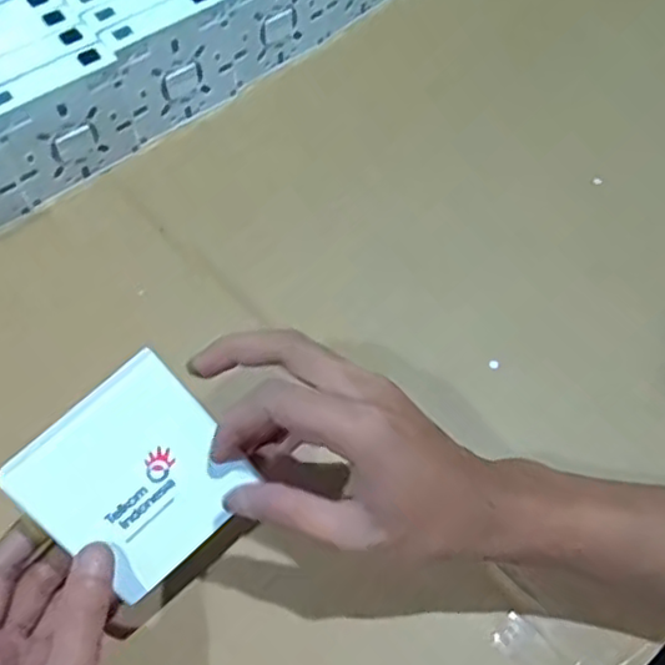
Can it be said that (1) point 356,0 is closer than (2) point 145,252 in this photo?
No

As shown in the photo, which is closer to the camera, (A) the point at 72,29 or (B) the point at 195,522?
(B) the point at 195,522

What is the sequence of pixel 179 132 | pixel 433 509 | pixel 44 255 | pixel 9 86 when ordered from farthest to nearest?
pixel 179 132 > pixel 44 255 > pixel 9 86 > pixel 433 509

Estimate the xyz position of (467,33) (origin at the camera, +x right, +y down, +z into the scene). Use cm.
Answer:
(11.2, -24.8, 60.9)

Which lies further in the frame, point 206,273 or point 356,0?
point 356,0

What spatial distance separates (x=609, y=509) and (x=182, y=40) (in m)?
0.390

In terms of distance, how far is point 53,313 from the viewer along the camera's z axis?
472 mm

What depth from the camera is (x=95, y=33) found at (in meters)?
0.466

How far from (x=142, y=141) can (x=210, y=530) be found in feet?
0.992

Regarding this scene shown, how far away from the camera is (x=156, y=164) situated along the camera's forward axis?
0.529 meters

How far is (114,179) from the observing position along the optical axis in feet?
1.708

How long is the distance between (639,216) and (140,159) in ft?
1.214

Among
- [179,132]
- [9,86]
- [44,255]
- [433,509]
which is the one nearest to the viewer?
[433,509]

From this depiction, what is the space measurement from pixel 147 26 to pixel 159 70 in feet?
0.096

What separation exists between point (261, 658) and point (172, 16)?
0.392 m

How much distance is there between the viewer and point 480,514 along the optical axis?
33.6 cm

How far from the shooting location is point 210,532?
0.355 metres

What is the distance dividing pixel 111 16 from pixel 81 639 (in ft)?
1.219

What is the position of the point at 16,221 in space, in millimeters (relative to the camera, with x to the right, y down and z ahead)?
(-213, -75, 501)

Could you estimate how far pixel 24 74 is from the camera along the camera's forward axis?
1.474 feet

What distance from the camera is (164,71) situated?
0.500 meters

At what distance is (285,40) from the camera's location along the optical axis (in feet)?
1.837

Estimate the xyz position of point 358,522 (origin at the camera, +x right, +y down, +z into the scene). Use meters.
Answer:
(0.012, 0.085, 0.334)
